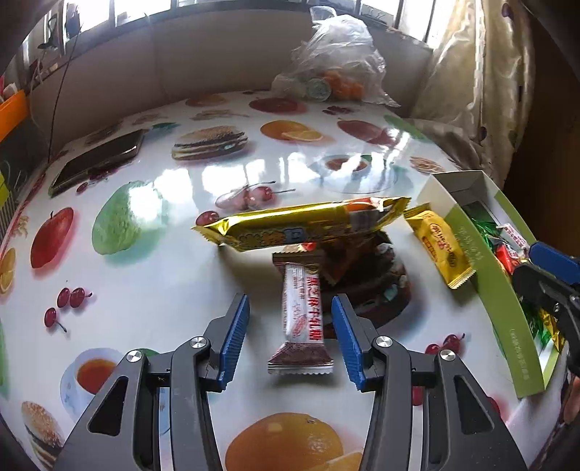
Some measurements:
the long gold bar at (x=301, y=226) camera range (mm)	127
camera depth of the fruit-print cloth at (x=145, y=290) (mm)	125
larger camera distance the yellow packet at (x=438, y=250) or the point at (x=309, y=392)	yellow packet at (x=438, y=250)
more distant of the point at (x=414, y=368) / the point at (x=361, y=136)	point at (x=361, y=136)
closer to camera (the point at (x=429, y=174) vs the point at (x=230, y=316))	point at (x=230, y=316)
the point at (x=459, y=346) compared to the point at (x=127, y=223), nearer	point at (x=459, y=346)
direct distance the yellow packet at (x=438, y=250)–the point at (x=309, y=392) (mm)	139
